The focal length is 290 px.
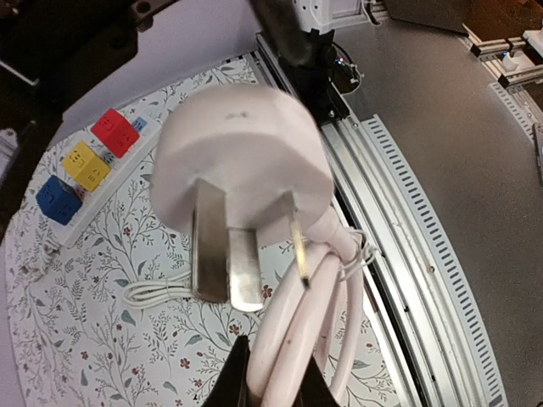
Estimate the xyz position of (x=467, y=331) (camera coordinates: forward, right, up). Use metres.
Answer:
(0.338, 0.301, -0.201)

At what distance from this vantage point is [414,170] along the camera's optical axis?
0.446 m

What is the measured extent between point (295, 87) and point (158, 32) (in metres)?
0.323

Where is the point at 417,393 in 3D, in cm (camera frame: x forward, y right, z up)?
(32.0, 21.7, -28.6)

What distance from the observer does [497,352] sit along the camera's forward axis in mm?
314

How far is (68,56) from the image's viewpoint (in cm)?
9.0

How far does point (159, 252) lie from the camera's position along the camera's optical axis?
0.444 metres

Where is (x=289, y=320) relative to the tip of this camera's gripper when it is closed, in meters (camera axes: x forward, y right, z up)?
(-0.024, 0.005, 0.022)

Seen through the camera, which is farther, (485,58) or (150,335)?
(485,58)

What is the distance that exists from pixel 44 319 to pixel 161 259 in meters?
0.301

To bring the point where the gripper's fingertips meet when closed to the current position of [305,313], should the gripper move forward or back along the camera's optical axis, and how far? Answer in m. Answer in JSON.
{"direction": "back", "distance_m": 0.023}

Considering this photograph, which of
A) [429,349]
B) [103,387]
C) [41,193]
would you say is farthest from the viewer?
[41,193]

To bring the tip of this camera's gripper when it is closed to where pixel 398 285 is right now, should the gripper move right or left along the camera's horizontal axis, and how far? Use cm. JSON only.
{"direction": "right", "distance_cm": 19.0}

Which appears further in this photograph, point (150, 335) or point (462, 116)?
point (462, 116)

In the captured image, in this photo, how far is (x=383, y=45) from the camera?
0.567 metres

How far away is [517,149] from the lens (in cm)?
43.6

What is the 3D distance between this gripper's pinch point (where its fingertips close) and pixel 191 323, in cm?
35.2

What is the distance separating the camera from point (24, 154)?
81mm

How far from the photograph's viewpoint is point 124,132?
468 mm

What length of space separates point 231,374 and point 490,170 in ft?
1.854

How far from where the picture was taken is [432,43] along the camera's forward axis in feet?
1.844

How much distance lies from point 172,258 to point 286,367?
0.410 meters

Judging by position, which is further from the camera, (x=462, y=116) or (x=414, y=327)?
(x=462, y=116)

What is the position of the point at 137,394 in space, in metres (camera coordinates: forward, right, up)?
(0.358, -0.211, -0.313)

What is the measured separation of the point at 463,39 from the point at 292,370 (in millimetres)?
850

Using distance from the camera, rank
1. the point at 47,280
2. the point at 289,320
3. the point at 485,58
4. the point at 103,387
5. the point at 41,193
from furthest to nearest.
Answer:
the point at 485,58 → the point at 47,280 → the point at 41,193 → the point at 103,387 → the point at 289,320

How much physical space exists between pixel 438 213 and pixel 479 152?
172 millimetres
